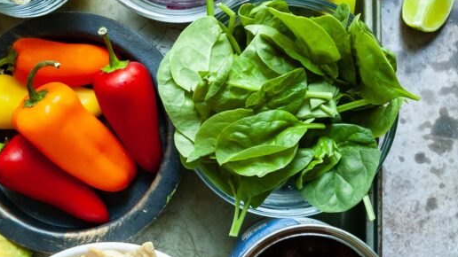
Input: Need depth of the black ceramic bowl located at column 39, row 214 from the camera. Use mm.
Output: Depth: 508 mm.
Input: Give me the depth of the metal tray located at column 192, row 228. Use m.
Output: Depth: 0.502 m.
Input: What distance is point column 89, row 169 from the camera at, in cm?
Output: The camera is 49.3 cm from point column 89, row 169.
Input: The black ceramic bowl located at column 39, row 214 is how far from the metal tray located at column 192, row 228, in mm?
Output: It's about 75 mm.
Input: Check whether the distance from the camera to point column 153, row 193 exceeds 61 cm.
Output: No.
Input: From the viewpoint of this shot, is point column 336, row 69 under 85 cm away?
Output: Yes.
